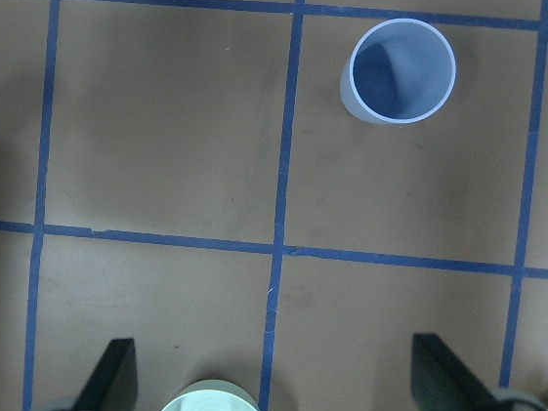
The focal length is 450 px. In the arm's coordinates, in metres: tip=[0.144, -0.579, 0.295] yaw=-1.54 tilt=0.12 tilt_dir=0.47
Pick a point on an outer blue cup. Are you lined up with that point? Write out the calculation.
Outer blue cup: pixel (399, 74)
Where the gripper would land: (266, 244)
Gap right in the image ≈ 0.128 m
Gap up in the image ≈ 0.162 m
Image right, in the arm's axes = (cos(yaw), sin(yaw)) = (cos(-1.54), sin(-1.54)) = (0.031, -1.000)
Image up, in the arm's axes = (-sin(yaw), cos(yaw)) = (1.000, 0.031)
Move = gap right · image right + gap up · image up = 0.128 · (0.031, -1.000) + 0.162 · (1.000, 0.031) = (0.166, -0.123) m
Target = tip + move = (0.144, -0.579) + (0.166, -0.123) = (0.310, -0.702) m
Length of the move = √(0.166² + (-0.123)²) = 0.207 m
Lined up (within 0.02 m)? 0.207 ≥ 0.02, so no
